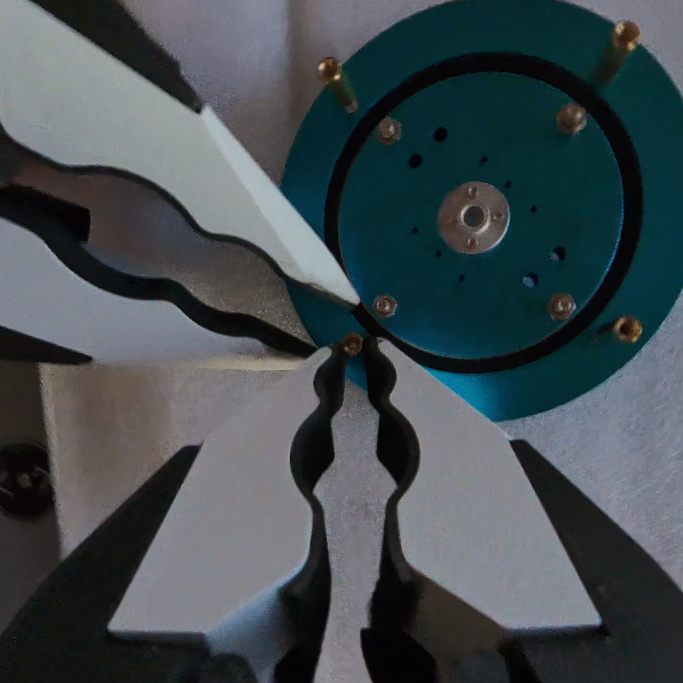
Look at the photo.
Question: please estimate depth for the spot at pixel column 450, row 96
Answer: 15.1 cm.

Question: Judging by depth only, is the spot at pixel column 630, row 494 nearer to the viewer than the spot at pixel column 496, row 604?
Answer: No.

Question: Compute the depth of the spot at pixel column 679, row 330 in camera coordinates.
Answer: 16.0 cm.

Question: What's the z-distance of the spot at pixel column 462, row 262 from the camera?
Answer: 14.9 cm.

Question: Please report the distance between the lens and the spot at pixel column 588, row 572.
Answer: 6.6 cm.

